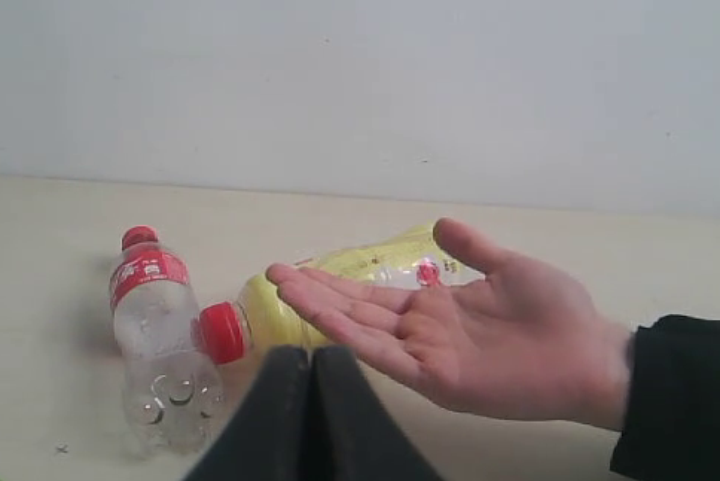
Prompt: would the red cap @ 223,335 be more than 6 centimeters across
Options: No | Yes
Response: No

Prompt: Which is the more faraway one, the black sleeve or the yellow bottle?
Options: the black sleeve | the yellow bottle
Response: the yellow bottle

